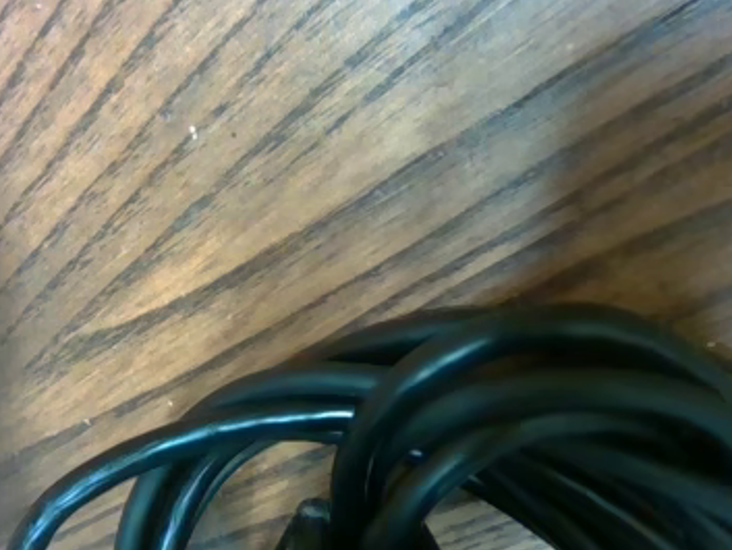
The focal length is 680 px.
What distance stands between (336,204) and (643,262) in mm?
41

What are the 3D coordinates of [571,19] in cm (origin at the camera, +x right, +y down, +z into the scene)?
(2.4, -2.9, 7.7)

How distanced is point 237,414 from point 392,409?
0.084 ft

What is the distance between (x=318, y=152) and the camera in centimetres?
9.4

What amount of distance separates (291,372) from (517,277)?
0.035 metres

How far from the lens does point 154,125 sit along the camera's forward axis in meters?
0.103

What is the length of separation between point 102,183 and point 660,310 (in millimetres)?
86

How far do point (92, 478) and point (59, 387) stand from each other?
0.031 m

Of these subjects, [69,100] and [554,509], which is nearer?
[554,509]

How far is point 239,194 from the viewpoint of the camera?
101 millimetres

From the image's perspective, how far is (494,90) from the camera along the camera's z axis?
0.272 feet

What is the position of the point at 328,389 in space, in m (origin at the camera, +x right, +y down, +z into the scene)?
(-0.005, 0.016, 0.095)

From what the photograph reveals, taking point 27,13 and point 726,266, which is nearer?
point 726,266

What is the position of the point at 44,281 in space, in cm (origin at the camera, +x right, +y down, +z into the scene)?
(-5.7, 0.1, 12.1)

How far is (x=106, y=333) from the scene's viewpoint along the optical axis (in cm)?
11.9

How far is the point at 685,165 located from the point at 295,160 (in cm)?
5.1

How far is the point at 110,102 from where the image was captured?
0.105 metres

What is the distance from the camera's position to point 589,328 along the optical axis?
81mm

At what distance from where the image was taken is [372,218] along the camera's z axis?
9.4cm

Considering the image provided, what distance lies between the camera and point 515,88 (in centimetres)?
8.2
